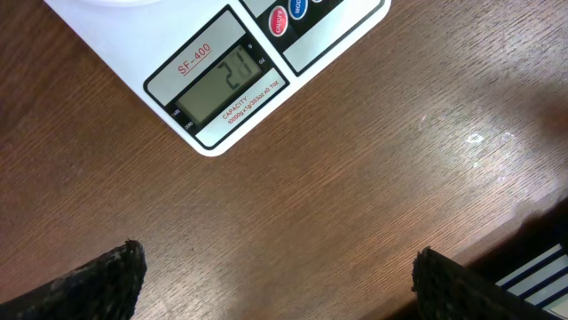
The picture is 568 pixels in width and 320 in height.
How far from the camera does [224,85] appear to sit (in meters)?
0.173

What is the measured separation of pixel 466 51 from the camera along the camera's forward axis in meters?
0.196

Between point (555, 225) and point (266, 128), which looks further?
point (555, 225)

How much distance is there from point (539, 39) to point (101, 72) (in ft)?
0.967

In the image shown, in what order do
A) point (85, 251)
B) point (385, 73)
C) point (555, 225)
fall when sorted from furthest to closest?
point (555, 225)
point (85, 251)
point (385, 73)

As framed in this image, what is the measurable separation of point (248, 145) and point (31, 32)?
14.7 cm

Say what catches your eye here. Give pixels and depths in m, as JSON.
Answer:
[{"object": "scale", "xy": [134, 62], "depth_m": 0.161}]

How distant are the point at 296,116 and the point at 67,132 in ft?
0.510

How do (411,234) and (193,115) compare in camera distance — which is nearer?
(193,115)

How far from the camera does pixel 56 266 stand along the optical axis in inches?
8.70

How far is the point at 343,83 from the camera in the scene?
0.196 metres

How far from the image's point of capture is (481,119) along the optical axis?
0.212m

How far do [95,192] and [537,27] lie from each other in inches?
12.96

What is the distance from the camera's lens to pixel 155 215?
0.215 m

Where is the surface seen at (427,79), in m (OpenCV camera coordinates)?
(0.100, -0.057, 0.200)

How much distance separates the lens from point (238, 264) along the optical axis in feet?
0.766

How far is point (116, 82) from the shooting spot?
0.606 feet

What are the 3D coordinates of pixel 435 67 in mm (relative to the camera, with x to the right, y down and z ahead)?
(104, -65, 198)
